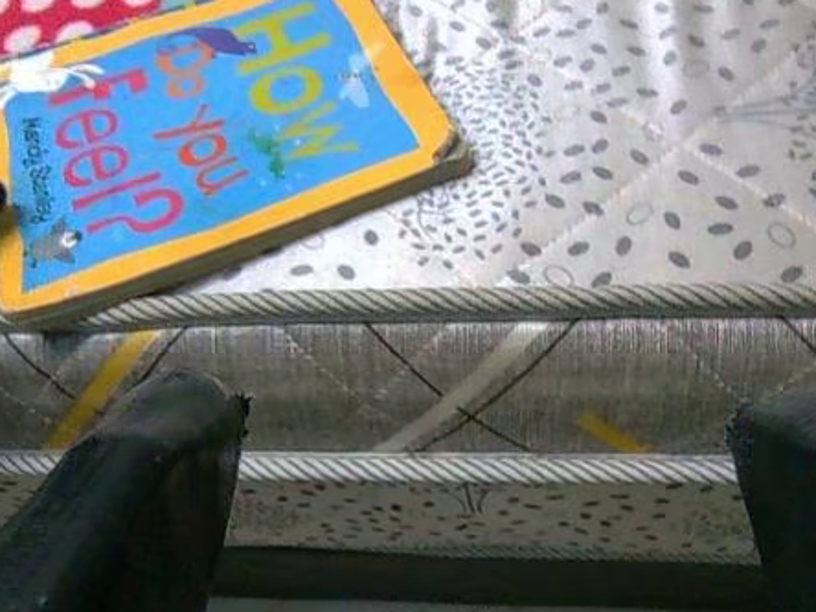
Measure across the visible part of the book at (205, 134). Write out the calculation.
Real span: about 17.4 cm
Endpoints: (10, 194), (416, 70)
Span in pixels = sqrt((416 - 10)^2 + (194 - 70)^2) = 425 px
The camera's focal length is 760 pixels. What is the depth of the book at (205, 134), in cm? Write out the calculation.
Depth = focal length * real span / span in pixels = 760 * 17.4 / 425 = 31.1 cm
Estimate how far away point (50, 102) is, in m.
0.335
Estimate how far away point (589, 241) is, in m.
0.270
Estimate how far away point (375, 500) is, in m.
0.319
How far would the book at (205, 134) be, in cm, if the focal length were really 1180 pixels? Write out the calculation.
Depth = focal length * real span / span in pixels = 1180 * 17.4 / 425 = 48.3 cm
